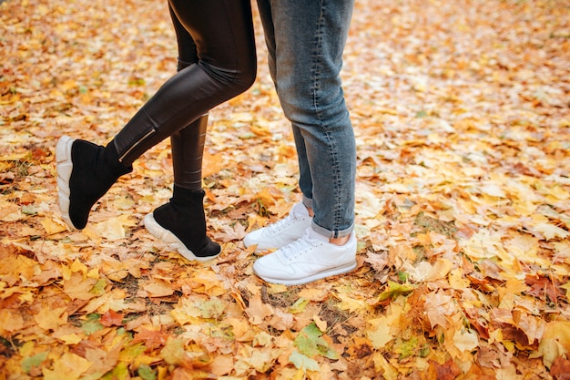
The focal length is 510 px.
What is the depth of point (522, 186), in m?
1.981
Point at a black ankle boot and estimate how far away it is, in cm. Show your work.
Position in the image: (85, 177)
Opposite edges: (70, 226), (94, 144)
Size in the image = √((94 − 70)² + (226 − 144)²) = 85 px
Real size ≈ 21.0 cm
Distance = focal length × real size ÷ size in the image = 510 × 21.0 ÷ 85 = 126.0 cm
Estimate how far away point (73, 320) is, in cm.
118.0
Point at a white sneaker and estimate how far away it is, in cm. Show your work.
Position in the image: (307, 260)
Opposite edges: (253, 271), (355, 251)
Size in the image = √((355 − 253)² + (271 − 251)²) = 104 px
Real size ≈ 28.5 cm
Distance = focal length × real size ÷ size in the image = 510 × 28.5 ÷ 104 = 139.8 cm
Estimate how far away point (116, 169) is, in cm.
122.7
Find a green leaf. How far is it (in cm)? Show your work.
Position in the image: (314, 343)
Opposite edges: (299, 333), (337, 358)
Size in the image = √((337 − 299)² + (358 − 333)²) = 45 px
Real size ≈ 11.2 cm
Distance = focal length × real size ÷ size in the image = 510 × 11.2 ÷ 45 = 126.9 cm
